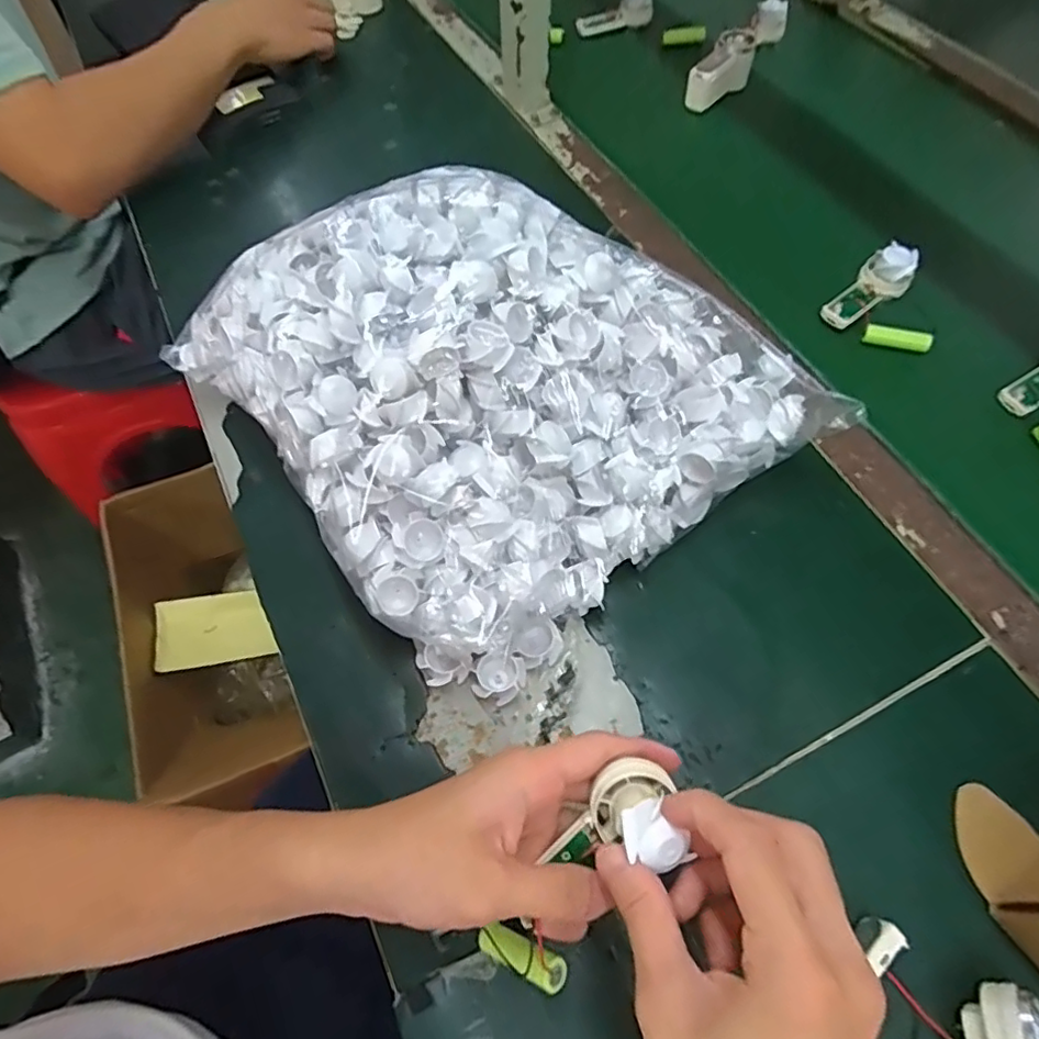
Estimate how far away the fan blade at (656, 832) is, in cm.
25.8
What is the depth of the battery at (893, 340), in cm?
50.9
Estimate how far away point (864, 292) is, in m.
0.503
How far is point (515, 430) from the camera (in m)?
0.356
